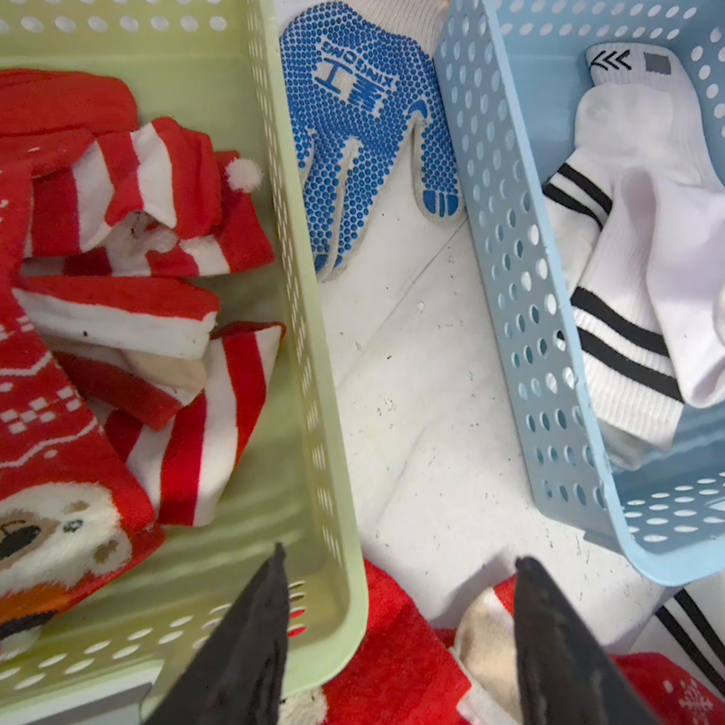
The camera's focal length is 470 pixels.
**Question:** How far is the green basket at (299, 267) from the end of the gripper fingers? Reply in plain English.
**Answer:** The gap is 10.7 cm.

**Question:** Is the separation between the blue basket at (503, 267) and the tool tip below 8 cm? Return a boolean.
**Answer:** false

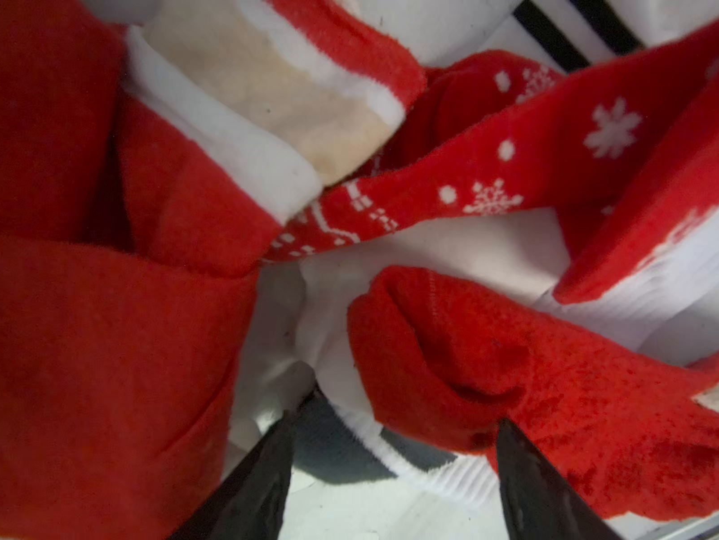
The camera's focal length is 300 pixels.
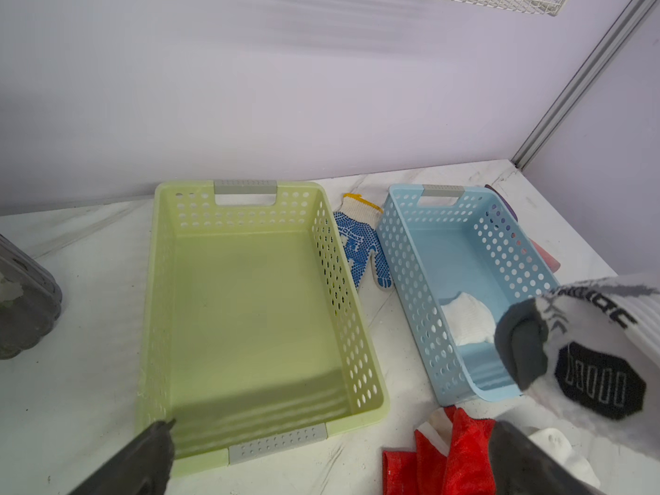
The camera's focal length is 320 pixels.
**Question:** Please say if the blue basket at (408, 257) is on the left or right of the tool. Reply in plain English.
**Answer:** Pretty sure it's right.

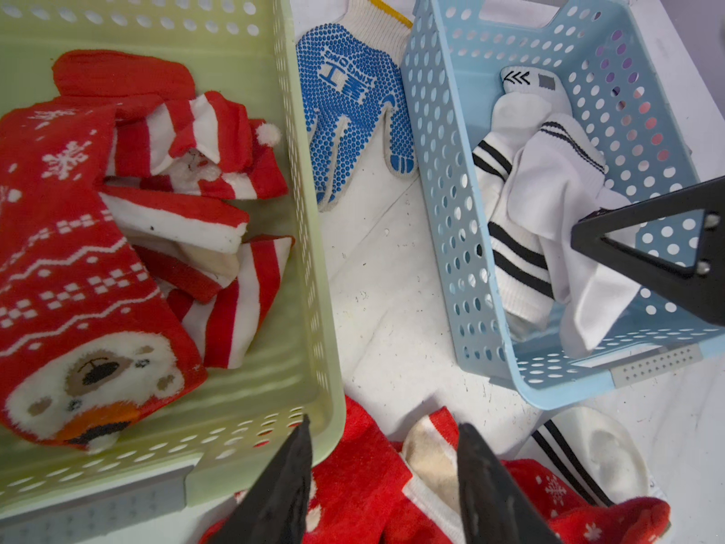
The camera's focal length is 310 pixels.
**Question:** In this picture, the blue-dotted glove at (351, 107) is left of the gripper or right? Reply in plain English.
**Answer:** For the blue-dotted glove at (351, 107), it's left.

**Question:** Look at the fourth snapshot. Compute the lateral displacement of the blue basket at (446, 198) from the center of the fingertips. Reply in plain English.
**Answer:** Looks like 4.3 cm to the right.

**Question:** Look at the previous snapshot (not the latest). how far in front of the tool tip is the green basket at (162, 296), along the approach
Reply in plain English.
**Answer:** I'd say 21.7 cm.

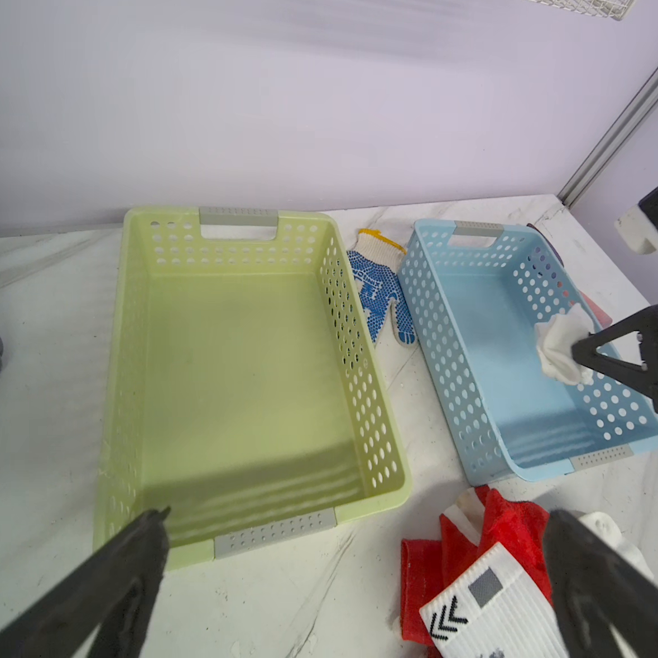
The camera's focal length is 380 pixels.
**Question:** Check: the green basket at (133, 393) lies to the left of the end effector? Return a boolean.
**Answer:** true

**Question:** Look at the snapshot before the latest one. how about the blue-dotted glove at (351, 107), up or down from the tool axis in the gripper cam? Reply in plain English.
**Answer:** Should be up.

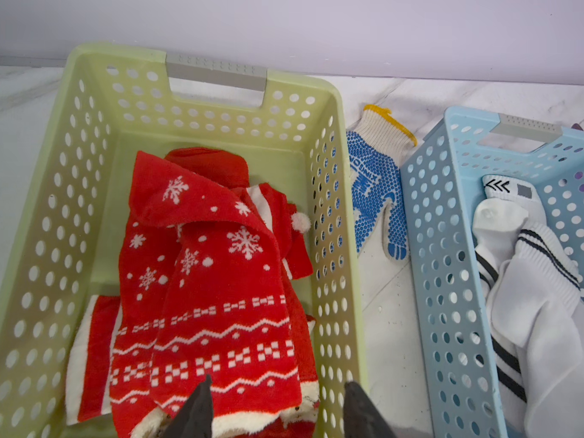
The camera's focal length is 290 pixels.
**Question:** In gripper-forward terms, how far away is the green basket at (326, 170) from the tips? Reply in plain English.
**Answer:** 18.8 cm more.

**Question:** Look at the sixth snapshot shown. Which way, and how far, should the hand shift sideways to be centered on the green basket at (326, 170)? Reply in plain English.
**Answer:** Roughly 3.9 cm to the right for the green basket at (326, 170).

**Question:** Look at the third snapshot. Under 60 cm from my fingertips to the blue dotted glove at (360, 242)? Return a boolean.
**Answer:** true

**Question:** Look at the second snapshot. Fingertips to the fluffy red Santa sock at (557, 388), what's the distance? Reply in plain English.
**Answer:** 6.0 cm away.

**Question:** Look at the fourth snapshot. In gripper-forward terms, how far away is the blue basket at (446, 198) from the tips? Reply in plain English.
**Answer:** 16.0 cm in the pointing direction.

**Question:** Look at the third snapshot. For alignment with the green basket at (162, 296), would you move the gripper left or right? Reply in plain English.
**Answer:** The green basket at (162, 296)? left.

